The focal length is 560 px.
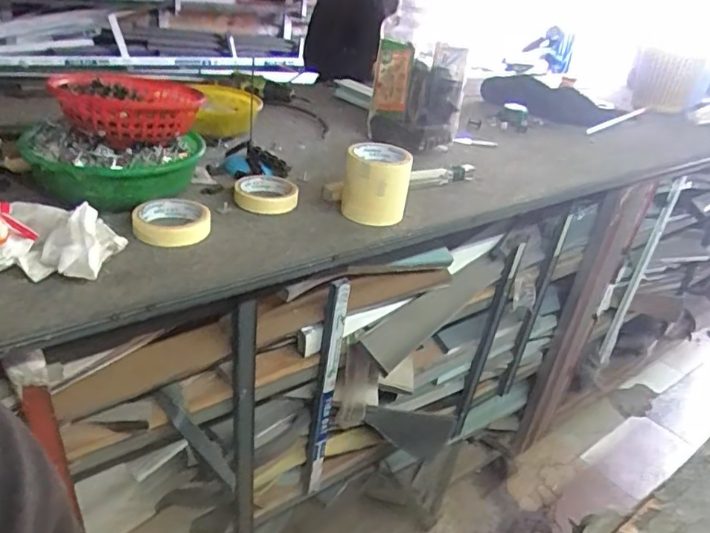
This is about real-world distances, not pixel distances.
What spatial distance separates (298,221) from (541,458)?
4.677 ft

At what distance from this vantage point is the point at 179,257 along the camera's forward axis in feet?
2.162

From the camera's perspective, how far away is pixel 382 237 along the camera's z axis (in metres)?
0.773

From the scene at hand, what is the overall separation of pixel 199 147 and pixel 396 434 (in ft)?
2.174

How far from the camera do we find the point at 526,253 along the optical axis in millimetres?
1203

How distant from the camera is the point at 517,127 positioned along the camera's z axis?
54.57 inches

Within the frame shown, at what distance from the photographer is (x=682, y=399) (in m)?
2.285

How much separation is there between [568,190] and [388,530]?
35.88 inches

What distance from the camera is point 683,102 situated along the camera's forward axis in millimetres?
1805

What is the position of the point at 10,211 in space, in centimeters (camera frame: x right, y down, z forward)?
(-37.7, -6.1, 61.7)

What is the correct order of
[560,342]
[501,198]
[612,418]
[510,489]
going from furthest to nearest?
1. [612,418]
2. [510,489]
3. [560,342]
4. [501,198]

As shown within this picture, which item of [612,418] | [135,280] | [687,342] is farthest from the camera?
[687,342]

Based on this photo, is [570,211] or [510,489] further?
[510,489]

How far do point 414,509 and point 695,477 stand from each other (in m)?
0.894

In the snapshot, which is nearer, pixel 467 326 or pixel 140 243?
pixel 140 243

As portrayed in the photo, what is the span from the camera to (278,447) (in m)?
1.002

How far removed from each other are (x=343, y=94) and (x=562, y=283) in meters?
0.706

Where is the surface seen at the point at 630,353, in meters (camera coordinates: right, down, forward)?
(1.037, 0.329, 2.121)

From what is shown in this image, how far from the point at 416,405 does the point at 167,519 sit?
53.4 cm

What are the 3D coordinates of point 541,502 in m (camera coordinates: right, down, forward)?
(0.586, 0.740, 1.773)

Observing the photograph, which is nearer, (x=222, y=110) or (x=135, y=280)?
(x=135, y=280)

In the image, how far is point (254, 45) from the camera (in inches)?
86.15

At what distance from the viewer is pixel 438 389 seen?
123.9cm
